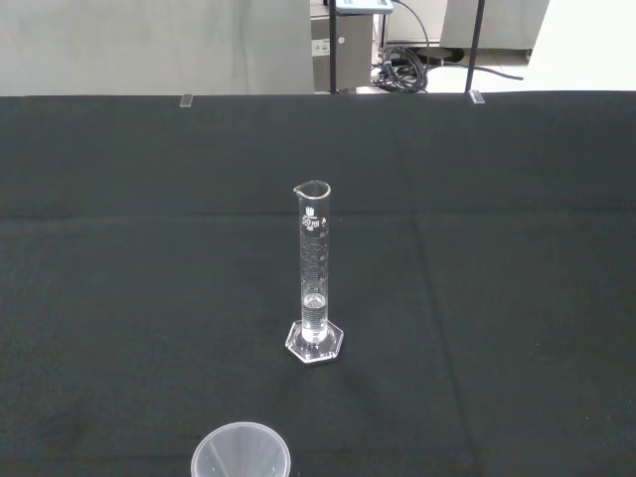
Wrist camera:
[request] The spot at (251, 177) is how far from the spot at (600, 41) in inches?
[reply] 48.1
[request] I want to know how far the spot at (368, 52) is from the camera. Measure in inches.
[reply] 82.0
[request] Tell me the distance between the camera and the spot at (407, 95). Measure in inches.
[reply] 41.4
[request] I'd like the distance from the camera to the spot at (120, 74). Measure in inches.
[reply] 67.2
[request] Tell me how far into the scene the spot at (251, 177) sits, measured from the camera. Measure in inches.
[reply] 34.0
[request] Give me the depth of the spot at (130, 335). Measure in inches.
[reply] 25.3
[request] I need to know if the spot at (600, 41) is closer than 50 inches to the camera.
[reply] no
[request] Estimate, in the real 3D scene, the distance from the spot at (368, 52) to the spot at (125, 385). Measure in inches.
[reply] 67.6
